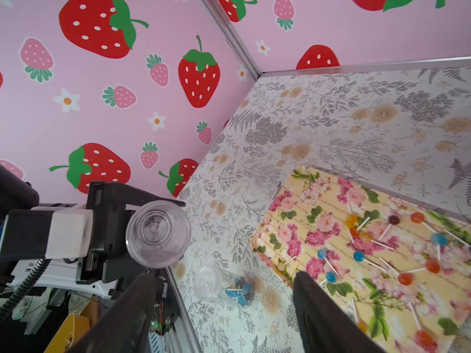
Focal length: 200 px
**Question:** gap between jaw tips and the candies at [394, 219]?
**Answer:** about 346mm

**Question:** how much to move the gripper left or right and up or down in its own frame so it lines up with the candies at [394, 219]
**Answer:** 269mm to the right / 112mm down

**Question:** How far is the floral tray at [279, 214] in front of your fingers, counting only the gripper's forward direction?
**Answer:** about 302mm

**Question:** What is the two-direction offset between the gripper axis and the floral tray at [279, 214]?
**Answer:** 126mm to the right / 190mm down

